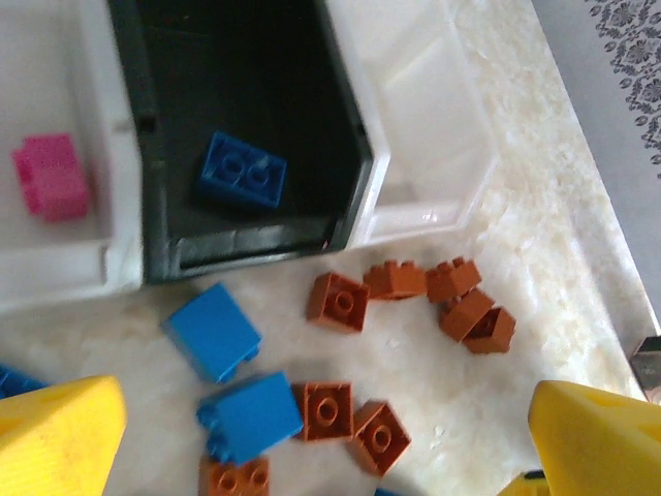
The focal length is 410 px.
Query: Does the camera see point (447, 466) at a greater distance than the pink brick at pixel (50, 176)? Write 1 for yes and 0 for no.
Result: 1
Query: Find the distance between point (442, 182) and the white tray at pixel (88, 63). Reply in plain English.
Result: I get 25.1cm.
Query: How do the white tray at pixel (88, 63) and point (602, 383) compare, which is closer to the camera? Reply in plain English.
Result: Should be the white tray at pixel (88, 63).
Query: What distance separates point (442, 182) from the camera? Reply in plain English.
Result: Depth: 32.5cm.
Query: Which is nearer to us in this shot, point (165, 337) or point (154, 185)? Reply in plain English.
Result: Point (154, 185) is closer.
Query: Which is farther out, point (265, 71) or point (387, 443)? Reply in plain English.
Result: Point (265, 71) lies farther out.
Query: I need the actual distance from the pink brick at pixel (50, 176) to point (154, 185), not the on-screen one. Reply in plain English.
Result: Estimated: 5.6cm.
